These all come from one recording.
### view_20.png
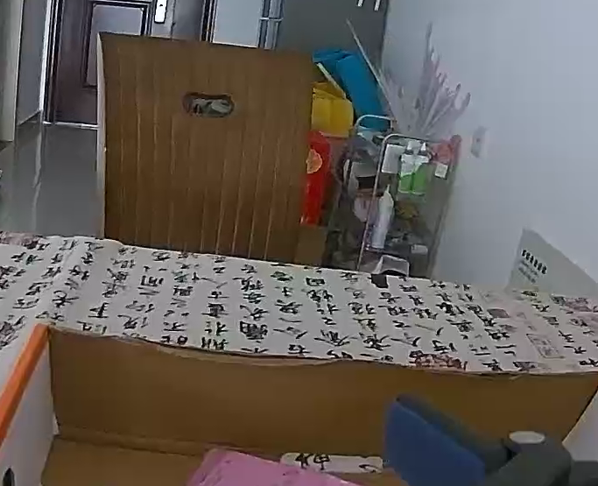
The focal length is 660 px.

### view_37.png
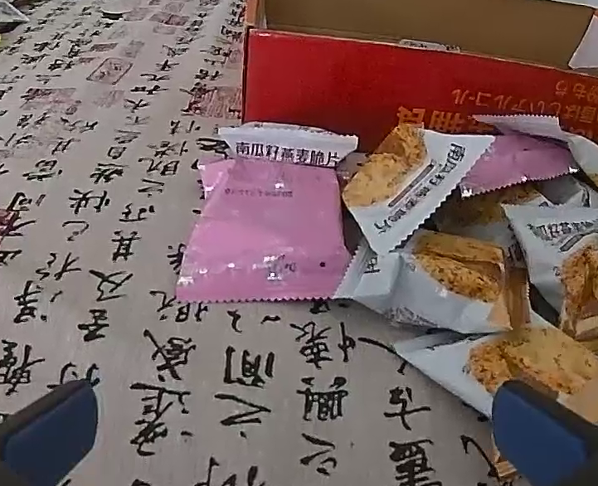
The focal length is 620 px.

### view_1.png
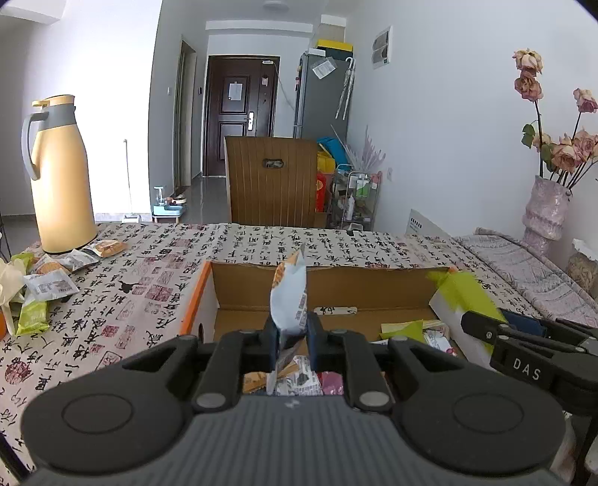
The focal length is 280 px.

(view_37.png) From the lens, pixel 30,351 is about two hundred thirteen millimetres away.
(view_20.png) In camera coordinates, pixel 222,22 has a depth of four thousand four hundred fifty-nine millimetres.
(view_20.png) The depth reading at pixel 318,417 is three hundred forty-one millimetres.
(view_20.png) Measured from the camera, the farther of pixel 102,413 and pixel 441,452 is pixel 102,413.
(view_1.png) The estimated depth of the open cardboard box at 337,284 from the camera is three hundred forty-five millimetres.
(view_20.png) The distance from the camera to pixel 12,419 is two hundred thirty-seven millimetres.
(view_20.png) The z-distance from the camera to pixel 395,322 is five hundred fifty-seven millimetres.
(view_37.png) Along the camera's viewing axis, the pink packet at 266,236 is two hundred fifty-five millimetres out.
